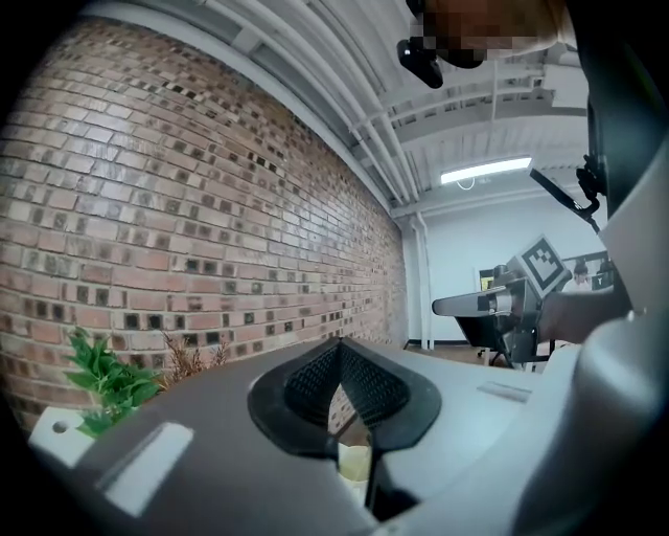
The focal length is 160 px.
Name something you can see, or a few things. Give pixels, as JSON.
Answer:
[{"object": "cup", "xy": [355, 462]}]

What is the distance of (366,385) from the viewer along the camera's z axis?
0.076 m

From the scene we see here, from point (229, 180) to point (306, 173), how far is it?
0.524 meters

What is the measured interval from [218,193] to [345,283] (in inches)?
36.52

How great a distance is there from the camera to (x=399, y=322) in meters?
2.315

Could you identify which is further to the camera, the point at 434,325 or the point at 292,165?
the point at 434,325

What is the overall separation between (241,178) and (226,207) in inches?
6.34

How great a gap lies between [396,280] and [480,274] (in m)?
1.534

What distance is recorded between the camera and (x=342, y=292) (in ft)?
3.598

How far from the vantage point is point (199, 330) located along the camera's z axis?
0.400 m

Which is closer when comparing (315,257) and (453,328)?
(315,257)

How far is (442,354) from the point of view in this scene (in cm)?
203.2

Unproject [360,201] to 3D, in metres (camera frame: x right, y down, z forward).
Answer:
(0.253, -0.644, 1.545)

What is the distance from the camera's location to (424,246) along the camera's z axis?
8.669 feet

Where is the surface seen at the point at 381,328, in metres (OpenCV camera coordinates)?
(0.502, 0.704, 1.636)

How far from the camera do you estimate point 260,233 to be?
637 mm

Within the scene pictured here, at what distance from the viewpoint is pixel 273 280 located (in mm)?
667

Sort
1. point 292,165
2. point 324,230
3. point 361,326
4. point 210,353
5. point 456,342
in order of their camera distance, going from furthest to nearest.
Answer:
point 456,342, point 361,326, point 324,230, point 292,165, point 210,353
